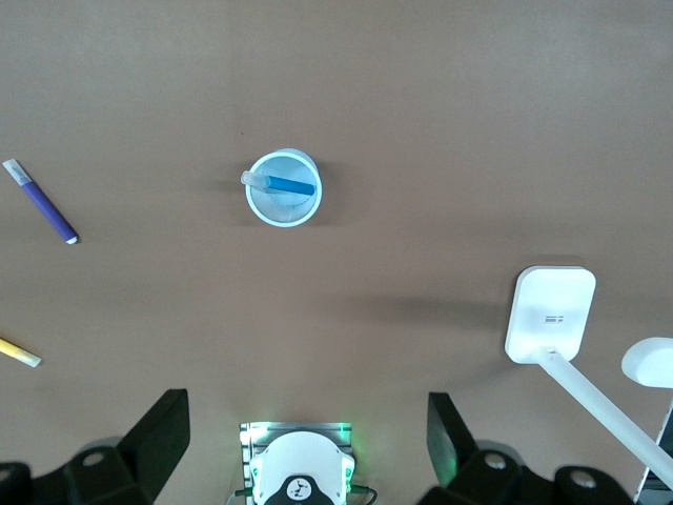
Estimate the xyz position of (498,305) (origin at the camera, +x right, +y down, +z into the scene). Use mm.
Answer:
(257, 83, 651)

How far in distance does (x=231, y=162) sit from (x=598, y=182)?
530mm

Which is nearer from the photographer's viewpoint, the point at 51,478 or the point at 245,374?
the point at 51,478

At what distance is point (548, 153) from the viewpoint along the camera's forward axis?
57.4 cm

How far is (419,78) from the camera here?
1.760ft

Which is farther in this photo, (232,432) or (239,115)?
(232,432)

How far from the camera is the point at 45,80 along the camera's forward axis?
0.524 meters

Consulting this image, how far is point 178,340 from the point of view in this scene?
2.147 ft

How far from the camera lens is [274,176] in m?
0.566

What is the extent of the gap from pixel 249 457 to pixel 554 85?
77.4cm

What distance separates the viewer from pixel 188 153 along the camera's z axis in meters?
0.559

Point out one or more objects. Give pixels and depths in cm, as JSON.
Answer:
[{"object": "blue cup", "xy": [284, 220], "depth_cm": 51.6}]

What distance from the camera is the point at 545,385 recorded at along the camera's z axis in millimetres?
705

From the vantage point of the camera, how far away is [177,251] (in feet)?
1.988

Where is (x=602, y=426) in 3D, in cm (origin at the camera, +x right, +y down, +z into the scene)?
(48.3, 31.6, 73.9)

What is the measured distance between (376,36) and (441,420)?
1.682 ft

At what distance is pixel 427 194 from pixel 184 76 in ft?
1.198

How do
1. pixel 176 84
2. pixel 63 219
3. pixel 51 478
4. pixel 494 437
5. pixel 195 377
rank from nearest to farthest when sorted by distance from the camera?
pixel 51 478 < pixel 176 84 < pixel 63 219 < pixel 195 377 < pixel 494 437
